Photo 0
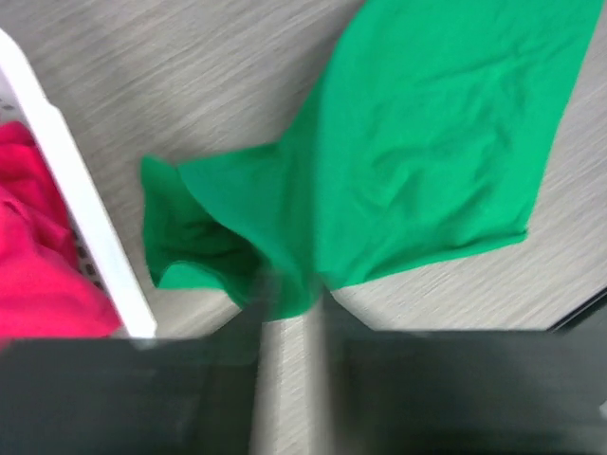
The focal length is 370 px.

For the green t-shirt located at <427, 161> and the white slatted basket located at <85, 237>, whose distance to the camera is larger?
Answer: green t-shirt
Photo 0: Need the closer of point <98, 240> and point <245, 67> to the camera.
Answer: point <98, 240>
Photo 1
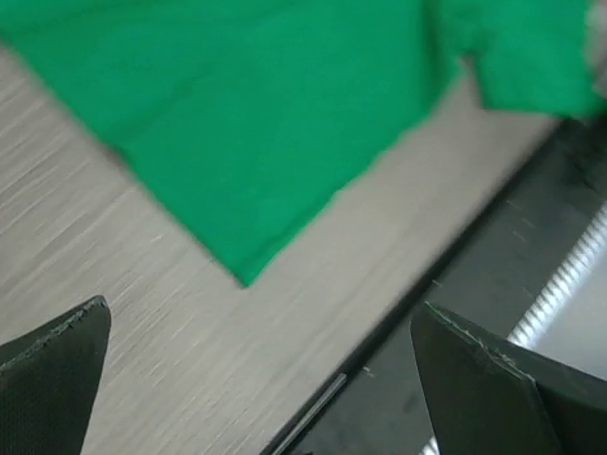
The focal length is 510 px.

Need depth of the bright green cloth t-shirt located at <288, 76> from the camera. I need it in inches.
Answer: 16.8
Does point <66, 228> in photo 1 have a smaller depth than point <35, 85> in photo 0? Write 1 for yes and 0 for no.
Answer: 0
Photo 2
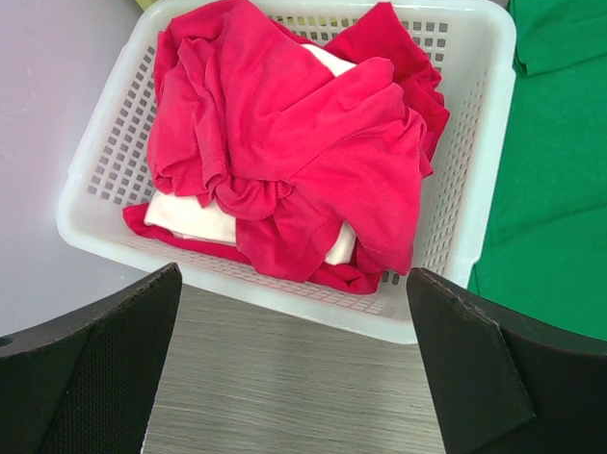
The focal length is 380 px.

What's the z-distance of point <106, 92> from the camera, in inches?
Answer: 14.3
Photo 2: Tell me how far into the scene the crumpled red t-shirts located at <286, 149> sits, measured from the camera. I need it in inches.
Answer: 11.3
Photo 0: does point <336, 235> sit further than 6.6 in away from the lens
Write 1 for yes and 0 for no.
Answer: 1
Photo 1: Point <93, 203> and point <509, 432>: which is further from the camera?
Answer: point <93, 203>
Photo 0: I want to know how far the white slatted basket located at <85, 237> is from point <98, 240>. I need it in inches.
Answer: 0.3
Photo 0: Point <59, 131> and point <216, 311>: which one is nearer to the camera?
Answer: point <59, 131>
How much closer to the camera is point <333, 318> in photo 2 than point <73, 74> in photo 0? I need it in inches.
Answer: 1.7
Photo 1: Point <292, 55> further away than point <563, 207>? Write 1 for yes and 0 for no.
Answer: 0
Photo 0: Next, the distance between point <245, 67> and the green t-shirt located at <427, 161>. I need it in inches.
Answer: 7.0
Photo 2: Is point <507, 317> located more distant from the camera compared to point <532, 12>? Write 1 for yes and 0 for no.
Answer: 0
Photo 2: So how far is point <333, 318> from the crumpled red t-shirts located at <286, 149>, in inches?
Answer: 5.1
